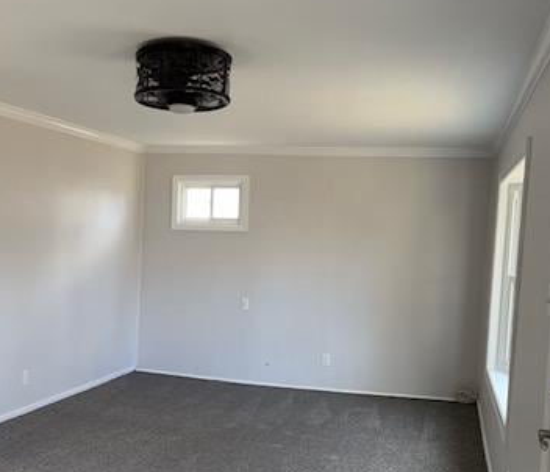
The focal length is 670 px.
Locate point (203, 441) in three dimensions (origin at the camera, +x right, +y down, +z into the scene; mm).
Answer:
(-517, 1511, 4782)

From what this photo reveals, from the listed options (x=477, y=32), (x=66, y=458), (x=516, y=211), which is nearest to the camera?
(x=477, y=32)

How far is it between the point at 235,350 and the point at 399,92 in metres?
3.57

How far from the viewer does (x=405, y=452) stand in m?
4.85

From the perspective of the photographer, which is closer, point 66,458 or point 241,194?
point 66,458

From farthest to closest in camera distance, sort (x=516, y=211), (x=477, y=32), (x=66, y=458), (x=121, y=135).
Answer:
(x=121, y=135) → (x=516, y=211) → (x=66, y=458) → (x=477, y=32)

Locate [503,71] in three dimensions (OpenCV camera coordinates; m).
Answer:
(1.13, -0.81, 3.66)

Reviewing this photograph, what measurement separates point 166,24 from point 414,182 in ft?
13.6

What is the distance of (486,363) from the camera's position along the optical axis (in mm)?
5606

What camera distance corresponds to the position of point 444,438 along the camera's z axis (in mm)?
5271

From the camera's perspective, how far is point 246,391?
6500mm

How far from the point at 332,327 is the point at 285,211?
1248 millimetres

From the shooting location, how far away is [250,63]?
11.6 feet

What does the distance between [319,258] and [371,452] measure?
2382 millimetres

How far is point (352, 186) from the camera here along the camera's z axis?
6740 mm

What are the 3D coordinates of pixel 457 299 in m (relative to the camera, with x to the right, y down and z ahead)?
(1.69, 0.61, 6.55)

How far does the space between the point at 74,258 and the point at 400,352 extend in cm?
325

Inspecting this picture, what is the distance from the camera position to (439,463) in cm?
465

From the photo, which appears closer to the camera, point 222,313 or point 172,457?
point 172,457

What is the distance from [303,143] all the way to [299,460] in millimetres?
3146

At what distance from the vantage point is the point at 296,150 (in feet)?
22.3

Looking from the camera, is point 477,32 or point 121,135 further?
point 121,135

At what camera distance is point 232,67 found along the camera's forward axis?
3.60 m
